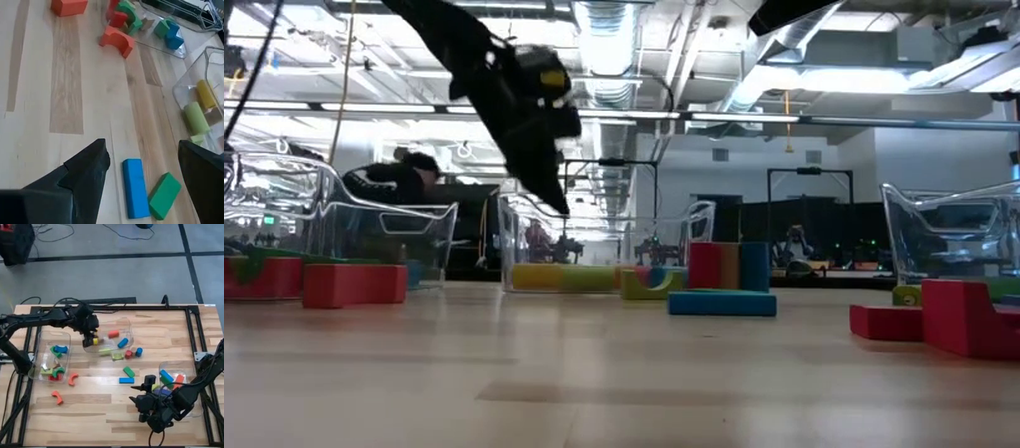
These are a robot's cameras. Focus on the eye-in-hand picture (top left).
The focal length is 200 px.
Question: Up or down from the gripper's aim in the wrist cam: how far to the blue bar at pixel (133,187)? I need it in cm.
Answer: Moving 12.7 cm down aligns it.

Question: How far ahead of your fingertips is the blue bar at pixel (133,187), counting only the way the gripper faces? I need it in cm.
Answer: Something like 11.5 cm.

